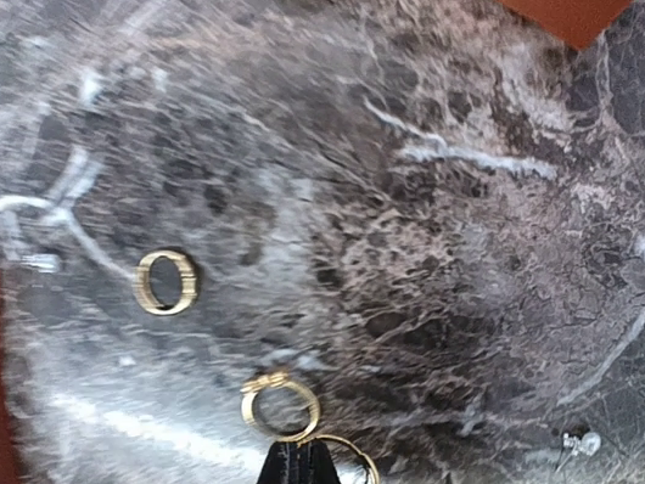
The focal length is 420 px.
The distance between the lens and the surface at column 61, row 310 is 129 millimetres.
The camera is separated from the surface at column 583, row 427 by 106 millimetres.
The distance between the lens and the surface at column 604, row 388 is 106 millimetres.
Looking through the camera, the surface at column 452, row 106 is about 114 millimetres away.
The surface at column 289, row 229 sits 119 millimetres from the camera.
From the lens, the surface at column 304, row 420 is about 117 millimetres away.
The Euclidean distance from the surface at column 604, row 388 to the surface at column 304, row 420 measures 95 millimetres.
